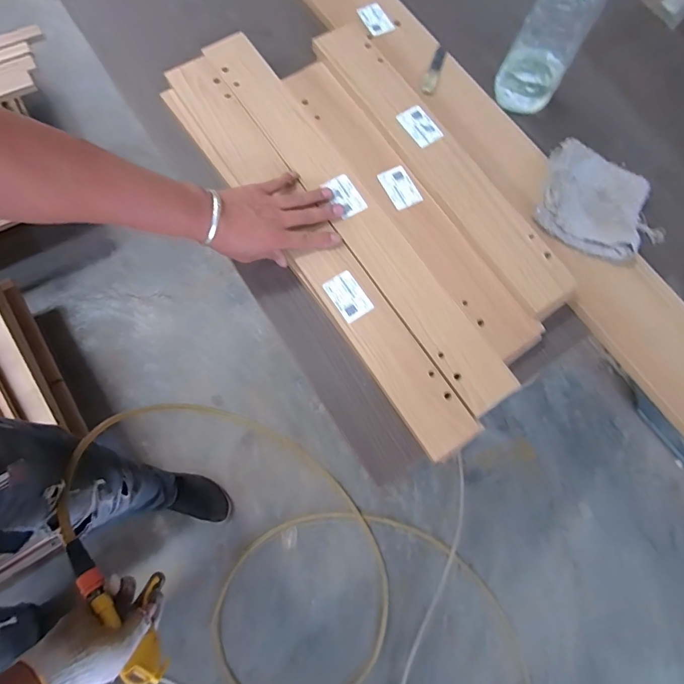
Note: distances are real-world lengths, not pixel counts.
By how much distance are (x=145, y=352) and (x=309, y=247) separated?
85.1 centimetres

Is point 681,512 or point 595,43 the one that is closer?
point 595,43

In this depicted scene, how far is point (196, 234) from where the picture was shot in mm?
460

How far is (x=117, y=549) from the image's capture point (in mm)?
1013

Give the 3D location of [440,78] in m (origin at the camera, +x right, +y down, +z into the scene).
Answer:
(0.153, -0.406, 0.622)

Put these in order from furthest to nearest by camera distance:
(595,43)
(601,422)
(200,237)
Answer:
(601,422) → (595,43) → (200,237)

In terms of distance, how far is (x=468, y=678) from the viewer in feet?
3.165

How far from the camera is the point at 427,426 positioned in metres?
0.473

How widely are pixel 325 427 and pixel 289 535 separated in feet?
0.955

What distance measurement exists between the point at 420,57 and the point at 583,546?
125.8 cm

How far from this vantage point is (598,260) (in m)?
0.550

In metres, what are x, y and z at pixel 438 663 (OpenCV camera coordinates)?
(0.236, 0.780, 0.980)

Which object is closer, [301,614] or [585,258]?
[585,258]

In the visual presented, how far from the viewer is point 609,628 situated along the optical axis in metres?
1.016

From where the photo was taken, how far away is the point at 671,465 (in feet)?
3.658

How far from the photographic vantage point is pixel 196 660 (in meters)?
0.959

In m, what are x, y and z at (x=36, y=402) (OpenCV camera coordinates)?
(-0.654, 0.129, 0.863)

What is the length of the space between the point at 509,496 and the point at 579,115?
886 mm

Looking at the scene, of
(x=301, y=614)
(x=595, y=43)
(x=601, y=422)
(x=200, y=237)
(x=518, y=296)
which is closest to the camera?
(x=200, y=237)

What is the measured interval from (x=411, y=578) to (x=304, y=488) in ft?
1.176

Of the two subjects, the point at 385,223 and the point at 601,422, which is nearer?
the point at 385,223

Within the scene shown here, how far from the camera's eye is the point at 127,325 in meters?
1.179

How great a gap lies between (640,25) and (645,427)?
95.2cm
